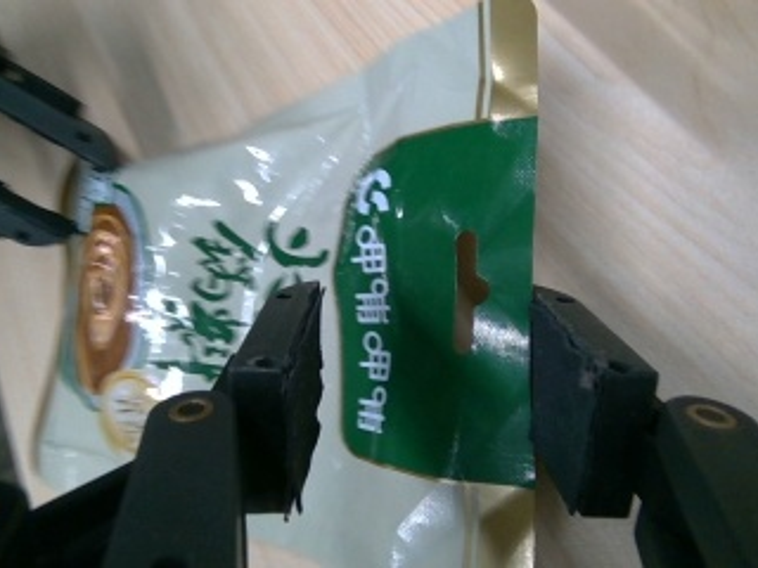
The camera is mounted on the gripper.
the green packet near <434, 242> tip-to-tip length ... 7.8 cm
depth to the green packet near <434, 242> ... 11.4 cm
